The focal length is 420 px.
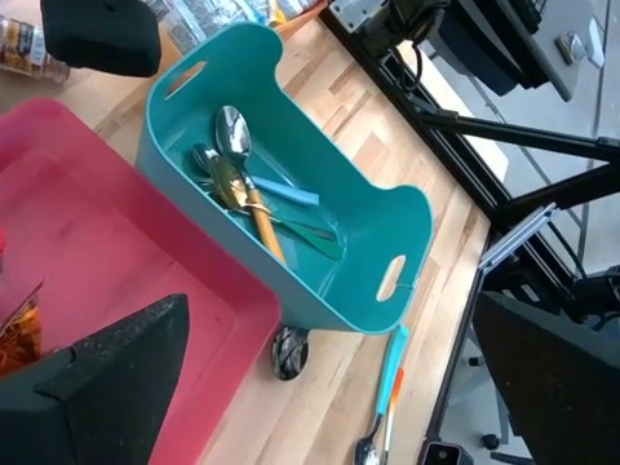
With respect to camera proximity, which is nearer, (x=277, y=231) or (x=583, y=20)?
(x=277, y=231)

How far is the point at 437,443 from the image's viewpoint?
482mm

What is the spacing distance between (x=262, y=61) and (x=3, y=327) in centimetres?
31.6

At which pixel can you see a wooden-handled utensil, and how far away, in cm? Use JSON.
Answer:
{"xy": [261, 222], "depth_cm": 43.2}

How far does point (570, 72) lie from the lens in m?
1.029

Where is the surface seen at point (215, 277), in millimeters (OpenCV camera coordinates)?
(-87, 41, 381)

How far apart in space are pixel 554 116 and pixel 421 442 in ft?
11.293

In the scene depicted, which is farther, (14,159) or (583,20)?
(583,20)

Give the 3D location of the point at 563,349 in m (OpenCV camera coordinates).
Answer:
(0.046, 0.021, 0.077)

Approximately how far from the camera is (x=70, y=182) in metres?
0.349

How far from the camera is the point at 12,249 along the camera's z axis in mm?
311

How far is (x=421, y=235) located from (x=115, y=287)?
0.291 m

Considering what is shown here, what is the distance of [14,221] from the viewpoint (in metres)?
0.317

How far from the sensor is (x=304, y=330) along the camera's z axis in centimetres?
41.7

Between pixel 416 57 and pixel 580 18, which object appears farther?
pixel 580 18

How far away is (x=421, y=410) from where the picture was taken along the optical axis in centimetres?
51.2

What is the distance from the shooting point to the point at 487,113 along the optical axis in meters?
2.628

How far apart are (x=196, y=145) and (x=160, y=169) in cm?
12.3
